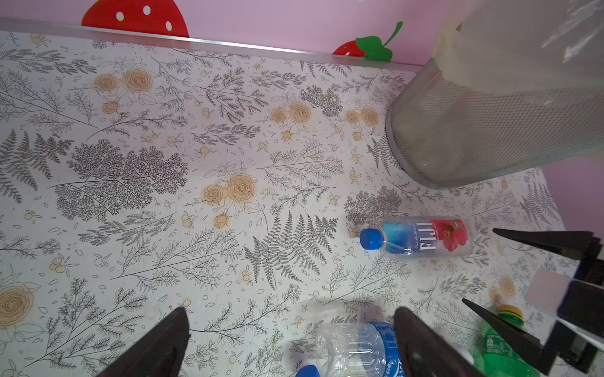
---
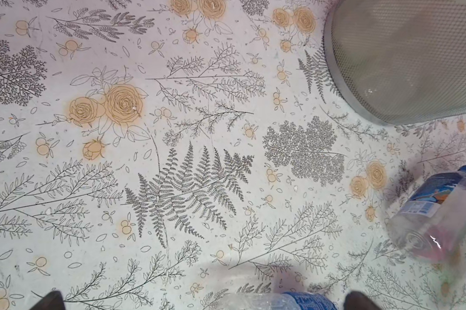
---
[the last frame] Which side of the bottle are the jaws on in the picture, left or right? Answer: Left
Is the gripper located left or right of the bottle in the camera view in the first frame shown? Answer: Left
